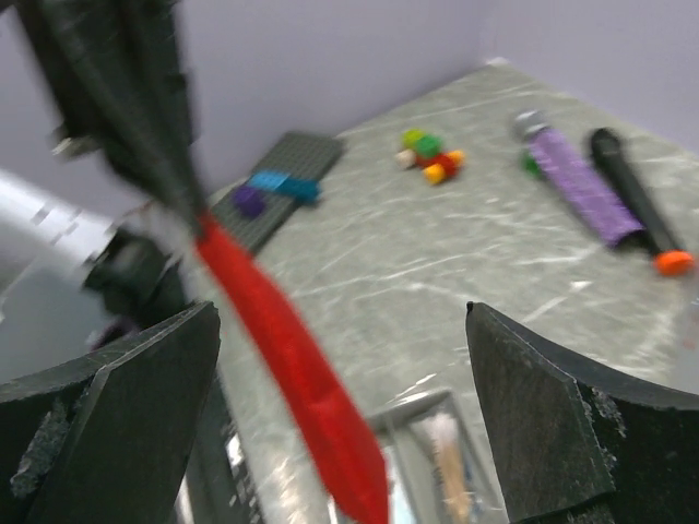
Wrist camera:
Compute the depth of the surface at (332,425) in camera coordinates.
The surface at (332,425) appears at a camera distance of 207mm.
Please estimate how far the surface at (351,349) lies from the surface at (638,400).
As the crow flies, the surface at (351,349) to the surface at (638,400) is 441mm.
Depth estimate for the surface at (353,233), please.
The depth at the surface at (353,233) is 621mm.
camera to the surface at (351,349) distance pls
Looking through the camera, the surface at (351,349) is about 498mm away.
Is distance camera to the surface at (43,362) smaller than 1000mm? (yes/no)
yes
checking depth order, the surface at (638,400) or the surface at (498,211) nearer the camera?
Of the surface at (638,400) and the surface at (498,211), nearest the camera position is the surface at (638,400).
